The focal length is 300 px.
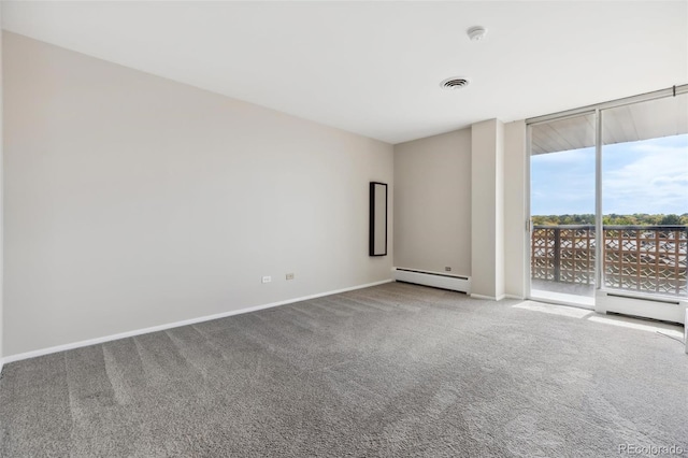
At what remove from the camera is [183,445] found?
5.02ft

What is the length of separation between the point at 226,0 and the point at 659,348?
4.54 metres

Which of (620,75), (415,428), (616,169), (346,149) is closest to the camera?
(415,428)

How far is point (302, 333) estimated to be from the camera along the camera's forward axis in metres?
3.09

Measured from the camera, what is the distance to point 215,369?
91.9 inches

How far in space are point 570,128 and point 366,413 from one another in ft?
15.1

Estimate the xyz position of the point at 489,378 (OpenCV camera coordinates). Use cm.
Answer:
(105, 109, 220)

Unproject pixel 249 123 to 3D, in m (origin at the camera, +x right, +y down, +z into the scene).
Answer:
(-1.19, -1.34, 3.86)

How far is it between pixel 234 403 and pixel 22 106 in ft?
9.59

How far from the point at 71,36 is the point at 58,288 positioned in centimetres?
212

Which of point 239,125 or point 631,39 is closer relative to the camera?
point 631,39

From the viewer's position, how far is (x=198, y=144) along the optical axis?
3.43 meters

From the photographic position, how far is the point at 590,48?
8.52ft

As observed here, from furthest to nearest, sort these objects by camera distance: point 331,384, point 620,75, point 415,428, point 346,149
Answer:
point 346,149, point 620,75, point 331,384, point 415,428

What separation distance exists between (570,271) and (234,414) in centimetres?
451

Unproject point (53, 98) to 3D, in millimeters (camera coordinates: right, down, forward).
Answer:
(-2508, -1127, 2619)

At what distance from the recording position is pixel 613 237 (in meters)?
3.86

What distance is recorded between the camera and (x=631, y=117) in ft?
12.4

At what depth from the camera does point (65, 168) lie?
267cm

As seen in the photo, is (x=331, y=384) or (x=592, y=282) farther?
(x=592, y=282)

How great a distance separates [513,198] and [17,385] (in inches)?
218

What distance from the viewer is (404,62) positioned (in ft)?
9.40

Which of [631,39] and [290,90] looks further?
[290,90]
